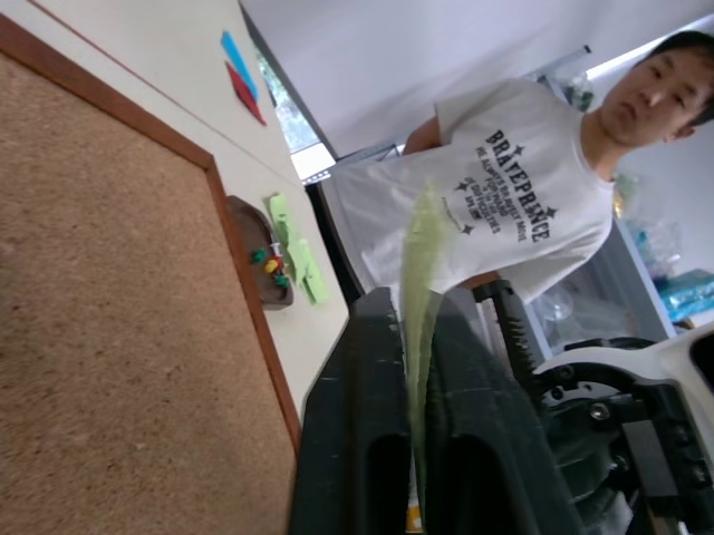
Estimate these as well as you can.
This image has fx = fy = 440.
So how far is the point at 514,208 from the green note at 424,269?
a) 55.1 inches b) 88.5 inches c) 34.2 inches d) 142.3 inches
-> c
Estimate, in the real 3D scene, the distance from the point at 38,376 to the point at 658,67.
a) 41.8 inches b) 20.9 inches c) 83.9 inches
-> a
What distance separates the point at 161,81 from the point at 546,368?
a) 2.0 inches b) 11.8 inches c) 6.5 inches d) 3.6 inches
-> b
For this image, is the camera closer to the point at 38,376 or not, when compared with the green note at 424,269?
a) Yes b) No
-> b
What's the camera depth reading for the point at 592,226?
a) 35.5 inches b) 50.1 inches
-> a
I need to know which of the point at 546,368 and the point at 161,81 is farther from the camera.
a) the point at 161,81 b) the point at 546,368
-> a
